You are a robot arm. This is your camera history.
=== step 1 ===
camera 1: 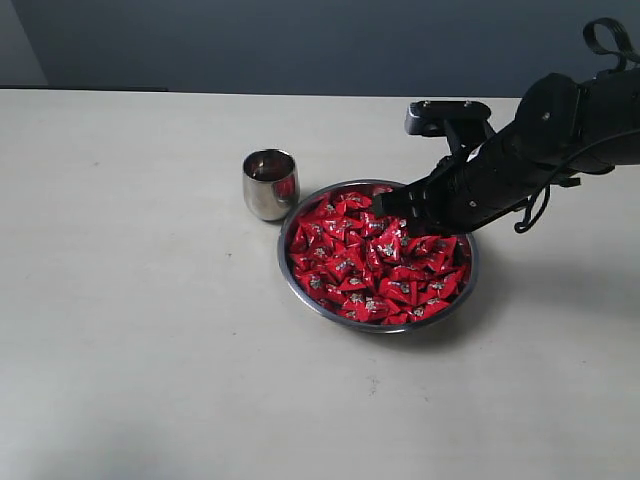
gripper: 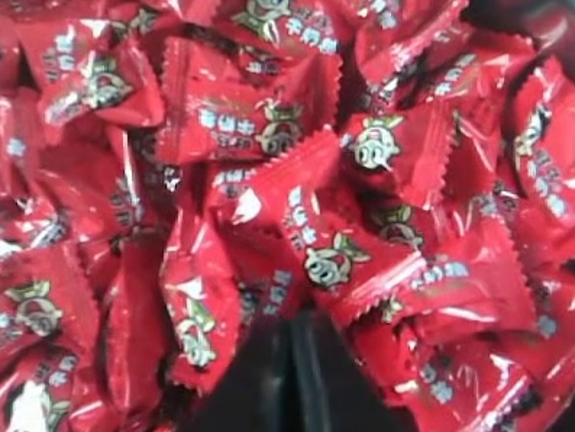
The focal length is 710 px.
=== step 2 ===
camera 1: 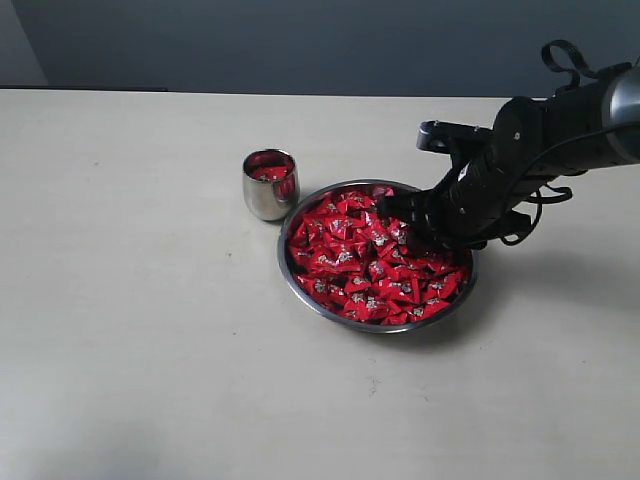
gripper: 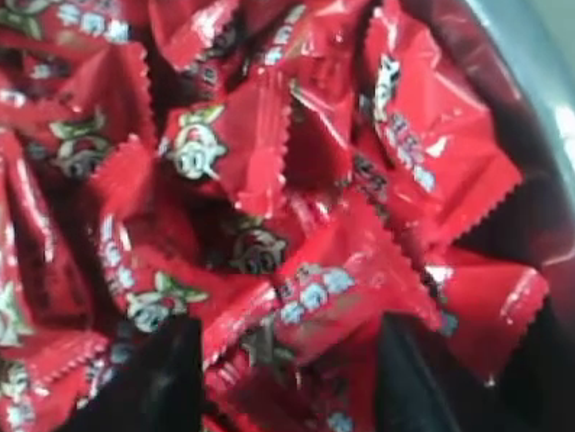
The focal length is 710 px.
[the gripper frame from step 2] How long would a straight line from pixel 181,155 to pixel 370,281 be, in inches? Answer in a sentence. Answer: Measured in 3D, the distance from pixel 181,155 to pixel 370,281 is 1.6 in.
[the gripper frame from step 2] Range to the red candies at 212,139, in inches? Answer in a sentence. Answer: As far as I can tell, the red candies at 212,139 are 5.1 in from the camera.
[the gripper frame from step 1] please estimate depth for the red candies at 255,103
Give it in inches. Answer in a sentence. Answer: The red candies at 255,103 are at a depth of 6.5 in.
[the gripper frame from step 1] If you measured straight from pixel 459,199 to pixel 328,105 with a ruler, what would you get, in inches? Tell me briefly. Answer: The estimated distance from pixel 328,105 to pixel 459,199 is 1.5 in.
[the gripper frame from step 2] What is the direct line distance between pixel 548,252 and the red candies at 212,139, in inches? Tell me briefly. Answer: Straight-line distance, pixel 548,252 to the red candies at 212,139: 2.4 in.
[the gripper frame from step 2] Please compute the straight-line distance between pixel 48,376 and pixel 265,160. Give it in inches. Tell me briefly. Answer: As the crow flies, pixel 48,376 to pixel 265,160 is 2.4 in.
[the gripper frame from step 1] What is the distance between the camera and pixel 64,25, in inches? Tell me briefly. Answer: Looking through the camera, pixel 64,25 is about 7.3 in away.
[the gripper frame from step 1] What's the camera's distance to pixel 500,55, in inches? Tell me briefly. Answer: The distance between the lens and pixel 500,55 is 6.7 in.
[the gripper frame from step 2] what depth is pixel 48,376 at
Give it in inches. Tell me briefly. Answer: Pixel 48,376 appears at a camera distance of 5.6 in.
